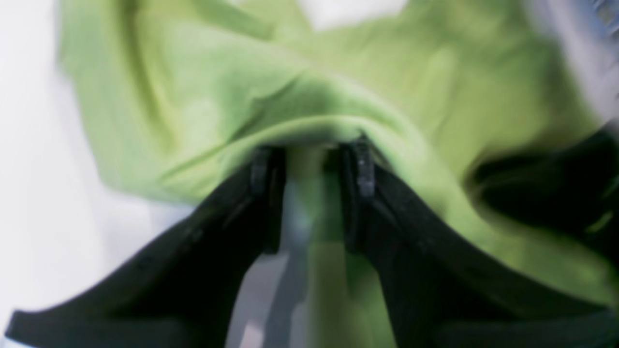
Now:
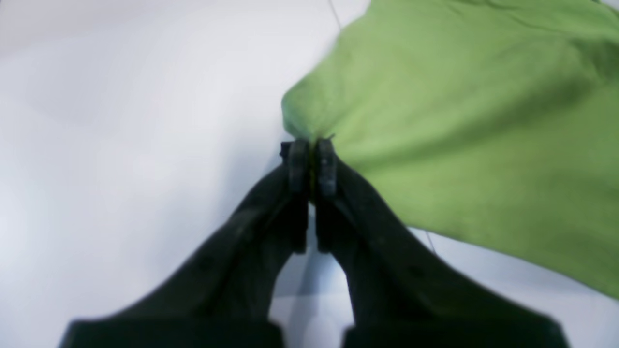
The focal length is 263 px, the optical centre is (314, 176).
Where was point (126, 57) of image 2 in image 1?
out of view
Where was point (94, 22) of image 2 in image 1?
out of view
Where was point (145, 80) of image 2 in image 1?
out of view
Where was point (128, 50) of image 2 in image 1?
out of view
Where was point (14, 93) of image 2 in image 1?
out of view
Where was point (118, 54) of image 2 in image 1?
out of view
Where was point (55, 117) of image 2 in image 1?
out of view
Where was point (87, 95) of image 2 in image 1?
out of view
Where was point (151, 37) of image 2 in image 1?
out of view
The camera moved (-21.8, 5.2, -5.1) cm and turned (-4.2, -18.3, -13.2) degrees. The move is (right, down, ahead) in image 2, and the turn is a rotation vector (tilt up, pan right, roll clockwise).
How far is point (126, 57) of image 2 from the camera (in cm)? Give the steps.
Match in image 1: out of view, so can't triangulate
Estimated depth ~ 22.2 cm
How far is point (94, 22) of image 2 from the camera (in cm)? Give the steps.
Match in image 1: out of view, so can't triangulate
Estimated depth ~ 22.5 cm
